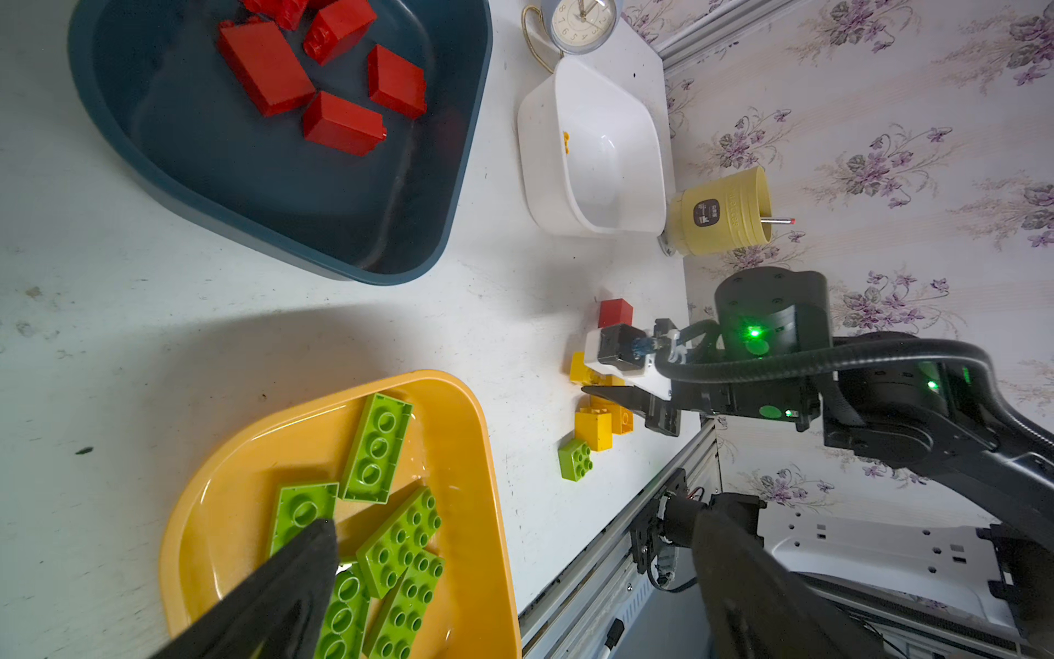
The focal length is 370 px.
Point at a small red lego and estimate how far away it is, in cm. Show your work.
Location: (346, 127)
Opposite edges: (336, 148), (353, 103)
Size in the image = sqrt((353 - 336)**2 + (148 - 103)**2) = 48 px
True size ~ 3.0 cm
Distance from the camera = focal length * true size / size in the image = 370 * 3.0 / 48 = 23.1 cm
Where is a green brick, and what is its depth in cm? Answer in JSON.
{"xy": [371, 468], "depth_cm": 25.1}
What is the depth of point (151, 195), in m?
0.187
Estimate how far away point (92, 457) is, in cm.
16.8
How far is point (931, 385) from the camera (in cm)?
24.7
